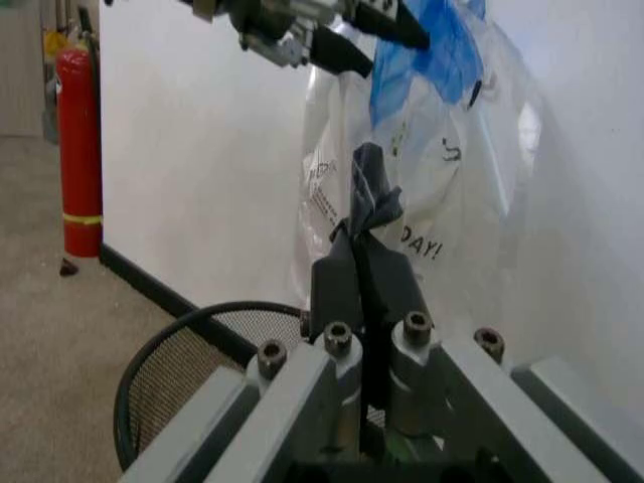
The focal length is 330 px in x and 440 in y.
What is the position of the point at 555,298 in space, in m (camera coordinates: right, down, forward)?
(0.316, 0.056, 0.433)

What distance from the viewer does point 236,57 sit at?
612 millimetres

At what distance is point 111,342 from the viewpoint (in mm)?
691

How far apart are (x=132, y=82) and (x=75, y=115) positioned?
0.716 ft

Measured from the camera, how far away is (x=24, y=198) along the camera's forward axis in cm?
115.2

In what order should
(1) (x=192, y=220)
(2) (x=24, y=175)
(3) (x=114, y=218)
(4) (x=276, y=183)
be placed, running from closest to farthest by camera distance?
(4) (x=276, y=183)
(1) (x=192, y=220)
(3) (x=114, y=218)
(2) (x=24, y=175)

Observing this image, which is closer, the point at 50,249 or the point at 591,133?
the point at 591,133

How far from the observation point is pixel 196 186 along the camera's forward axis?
0.706m

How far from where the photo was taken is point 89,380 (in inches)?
23.60

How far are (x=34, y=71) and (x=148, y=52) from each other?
5.196 feet

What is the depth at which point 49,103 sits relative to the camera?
182.3 centimetres

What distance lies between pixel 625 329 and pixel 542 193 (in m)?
0.160

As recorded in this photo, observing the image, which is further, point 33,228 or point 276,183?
point 33,228

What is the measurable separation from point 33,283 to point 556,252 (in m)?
1.078

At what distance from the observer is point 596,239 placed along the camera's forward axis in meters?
0.404

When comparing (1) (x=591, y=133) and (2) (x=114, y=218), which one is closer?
(1) (x=591, y=133)

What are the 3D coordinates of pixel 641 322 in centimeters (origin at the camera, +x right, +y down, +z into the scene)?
(39.6, 7.3, 39.7)

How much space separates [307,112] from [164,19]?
0.406 metres

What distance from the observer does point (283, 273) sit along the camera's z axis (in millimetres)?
631

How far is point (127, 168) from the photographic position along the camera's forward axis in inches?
31.98

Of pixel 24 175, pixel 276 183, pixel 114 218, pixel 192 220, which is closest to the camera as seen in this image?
pixel 276 183

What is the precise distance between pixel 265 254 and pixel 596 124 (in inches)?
20.64

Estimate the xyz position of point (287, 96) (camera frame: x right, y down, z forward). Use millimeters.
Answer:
(-57, -194, 573)
